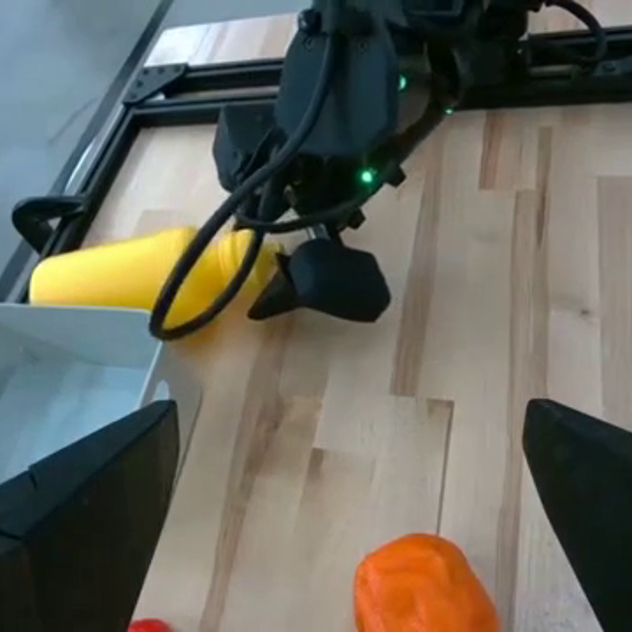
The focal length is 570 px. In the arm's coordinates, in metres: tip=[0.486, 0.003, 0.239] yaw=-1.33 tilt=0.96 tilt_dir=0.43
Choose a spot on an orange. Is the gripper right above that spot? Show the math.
Orange: pixel (427, 585)
Where the gripper would land: (429, 581)
Error right in the image: about 0.000 m
Error up in the image: about -0.002 m
Image right, in the arm's axes = (cos(yaw), sin(yaw)) = (cos(-1.33), sin(-1.33)) = (0.238, -0.971)
Image up, in the arm's axes = (-sin(yaw), cos(yaw)) = (0.971, 0.238)
Move = error right * image right + error up * image up = 0.000 * (0.238, -0.971) + (-0.002) * (0.971, 0.238) = (-0.002, 0.000) m
Target = tip + move = (0.486, 0.003) + (-0.002, 0.000) = (0.484, 0.003) m
Distance to move = sqrt((-0.002)^2 + 0.000^2) = 0.002 m
Lined up (within 0.02 m)? 0.002 < 0.02, so yes
